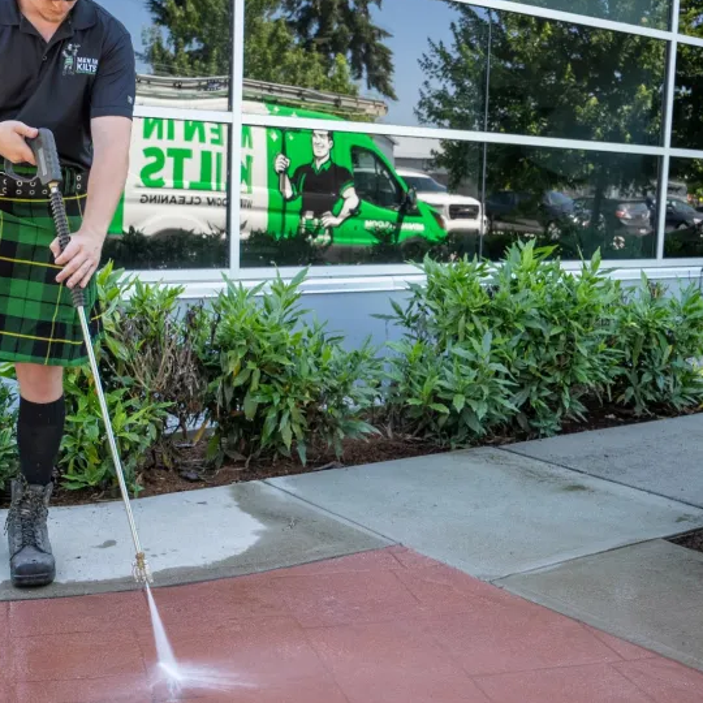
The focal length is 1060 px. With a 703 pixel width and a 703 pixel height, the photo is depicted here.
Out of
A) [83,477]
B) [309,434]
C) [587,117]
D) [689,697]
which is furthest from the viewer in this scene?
[587,117]

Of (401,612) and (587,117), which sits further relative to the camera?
(587,117)

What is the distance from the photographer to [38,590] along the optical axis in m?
3.35

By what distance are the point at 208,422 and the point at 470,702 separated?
94.2 inches

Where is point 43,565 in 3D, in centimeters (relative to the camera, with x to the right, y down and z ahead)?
(-98, 68, 335)

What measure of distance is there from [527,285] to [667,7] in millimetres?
3768

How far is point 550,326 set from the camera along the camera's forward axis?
18.5 feet

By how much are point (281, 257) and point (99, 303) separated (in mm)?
2200

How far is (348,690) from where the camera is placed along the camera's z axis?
2838mm

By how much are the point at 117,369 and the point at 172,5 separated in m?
2.29

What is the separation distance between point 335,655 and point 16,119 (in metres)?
1.88

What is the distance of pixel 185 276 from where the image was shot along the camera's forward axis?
5.81m

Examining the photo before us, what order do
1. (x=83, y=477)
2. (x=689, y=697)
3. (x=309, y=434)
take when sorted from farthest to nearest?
(x=309, y=434)
(x=83, y=477)
(x=689, y=697)

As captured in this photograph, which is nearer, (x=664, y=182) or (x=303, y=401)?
(x=303, y=401)

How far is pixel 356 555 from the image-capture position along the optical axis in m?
3.79

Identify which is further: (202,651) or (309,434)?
(309,434)

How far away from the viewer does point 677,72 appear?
8512mm

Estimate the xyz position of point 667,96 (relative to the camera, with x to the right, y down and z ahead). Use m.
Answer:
(2.49, -2.01, 8.44)

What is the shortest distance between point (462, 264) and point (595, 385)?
102cm

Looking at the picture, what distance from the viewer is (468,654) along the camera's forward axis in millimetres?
3080

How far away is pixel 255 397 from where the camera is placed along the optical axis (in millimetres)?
4630

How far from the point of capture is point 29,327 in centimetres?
338

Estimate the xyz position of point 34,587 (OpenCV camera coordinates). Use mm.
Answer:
(-1014, 756, 3358)
